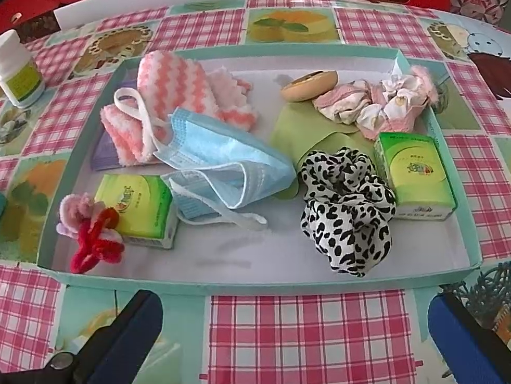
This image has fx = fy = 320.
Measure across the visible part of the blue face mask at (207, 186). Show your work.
Physical size ≈ 7.0 cm
Opposite edges: (187, 221), (242, 130)
Size in the image = √((242 - 187)² + (221 - 130)²) = 106 px
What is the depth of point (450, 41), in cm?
36.0
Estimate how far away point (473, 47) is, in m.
0.35
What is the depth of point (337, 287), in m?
0.17
